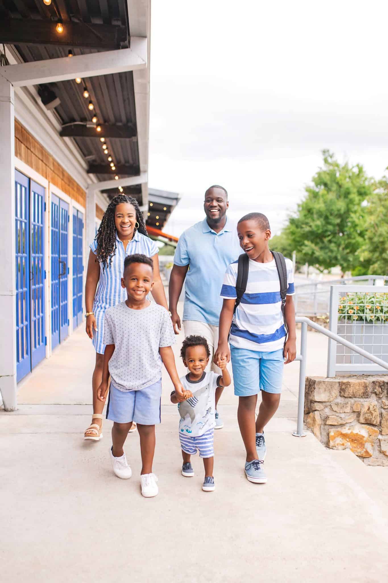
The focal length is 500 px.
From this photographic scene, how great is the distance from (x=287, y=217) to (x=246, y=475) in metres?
28.3

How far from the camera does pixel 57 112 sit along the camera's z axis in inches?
271

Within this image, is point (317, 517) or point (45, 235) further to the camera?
point (45, 235)

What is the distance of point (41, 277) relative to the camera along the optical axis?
6371mm

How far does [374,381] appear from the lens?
16.2ft

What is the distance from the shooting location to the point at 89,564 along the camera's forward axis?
2.10 m

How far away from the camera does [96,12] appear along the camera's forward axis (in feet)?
13.1

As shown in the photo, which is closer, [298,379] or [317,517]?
[317,517]

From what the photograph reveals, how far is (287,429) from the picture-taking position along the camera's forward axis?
388 centimetres

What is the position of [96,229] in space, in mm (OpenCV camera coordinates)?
(-2307, -1472, 11820)

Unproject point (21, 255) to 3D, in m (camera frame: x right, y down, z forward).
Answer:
(-1.81, -0.38, 5.26)

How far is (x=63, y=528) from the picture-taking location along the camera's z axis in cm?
237

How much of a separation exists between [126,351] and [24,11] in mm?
2960

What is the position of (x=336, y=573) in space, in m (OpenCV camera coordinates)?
(0.60, 1.18, 2.10)

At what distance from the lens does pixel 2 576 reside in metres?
2.02

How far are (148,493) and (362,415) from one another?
9.68 ft

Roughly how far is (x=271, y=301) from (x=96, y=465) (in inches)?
57.6

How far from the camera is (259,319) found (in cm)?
294

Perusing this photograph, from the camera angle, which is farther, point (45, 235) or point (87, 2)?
point (45, 235)

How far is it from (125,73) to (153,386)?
3.85m

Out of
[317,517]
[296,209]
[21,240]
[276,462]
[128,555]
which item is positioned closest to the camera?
[128,555]

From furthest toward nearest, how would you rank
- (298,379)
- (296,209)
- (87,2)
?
1. (296,209)
2. (298,379)
3. (87,2)

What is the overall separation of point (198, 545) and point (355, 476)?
7.72 ft
